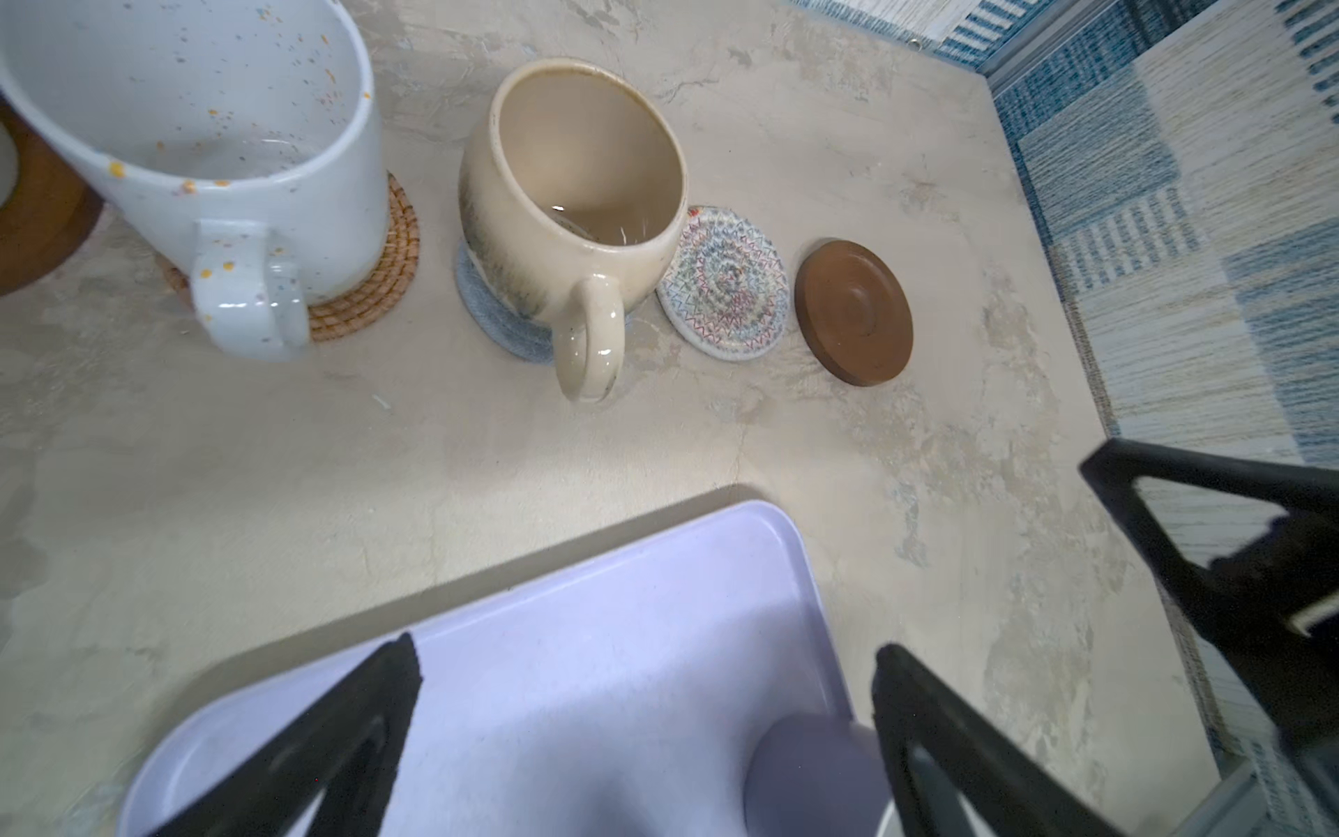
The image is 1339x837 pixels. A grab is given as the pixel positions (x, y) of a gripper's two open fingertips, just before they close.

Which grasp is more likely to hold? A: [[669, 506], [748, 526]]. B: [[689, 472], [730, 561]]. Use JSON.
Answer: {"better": "B", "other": "slips"}

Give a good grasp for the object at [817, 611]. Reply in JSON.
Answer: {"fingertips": [[680, 558], [693, 490]]}

